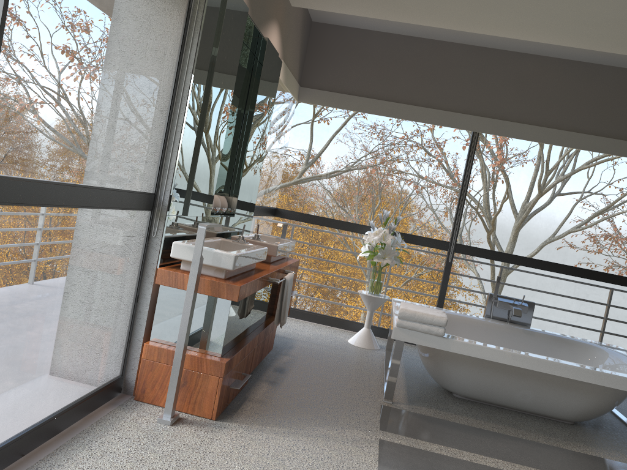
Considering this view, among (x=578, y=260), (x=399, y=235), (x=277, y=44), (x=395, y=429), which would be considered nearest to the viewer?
(x=395, y=429)

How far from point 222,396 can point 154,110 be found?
11.8ft

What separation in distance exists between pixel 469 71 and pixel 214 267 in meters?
3.61

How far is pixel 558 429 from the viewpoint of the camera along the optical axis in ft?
12.1

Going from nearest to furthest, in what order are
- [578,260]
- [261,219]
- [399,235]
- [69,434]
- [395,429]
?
1. [69,434]
2. [395,429]
3. [399,235]
4. [578,260]
5. [261,219]

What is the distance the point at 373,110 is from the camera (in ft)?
17.7

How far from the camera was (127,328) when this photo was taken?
15.9 feet

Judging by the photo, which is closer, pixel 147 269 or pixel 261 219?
pixel 147 269

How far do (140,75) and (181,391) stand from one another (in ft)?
12.0

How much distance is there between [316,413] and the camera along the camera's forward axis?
315 centimetres

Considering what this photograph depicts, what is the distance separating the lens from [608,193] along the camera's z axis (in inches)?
268

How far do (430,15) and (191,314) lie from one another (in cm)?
296

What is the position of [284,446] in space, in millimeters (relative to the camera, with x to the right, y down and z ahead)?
(-142, 1057, 2645)

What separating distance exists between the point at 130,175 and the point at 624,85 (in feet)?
15.7

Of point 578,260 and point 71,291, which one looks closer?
point 71,291

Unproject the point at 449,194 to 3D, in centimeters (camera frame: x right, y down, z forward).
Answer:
(572, -146, 2280)

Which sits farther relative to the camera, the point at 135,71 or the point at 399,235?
the point at 135,71

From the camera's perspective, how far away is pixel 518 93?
17.1 feet

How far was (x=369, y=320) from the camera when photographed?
5009 millimetres

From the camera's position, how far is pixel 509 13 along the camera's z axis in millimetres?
3866

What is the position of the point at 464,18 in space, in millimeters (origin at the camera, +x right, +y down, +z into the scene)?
(1139, -1597, 4098)

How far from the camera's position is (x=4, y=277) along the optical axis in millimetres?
30657

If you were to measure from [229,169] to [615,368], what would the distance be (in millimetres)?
3293
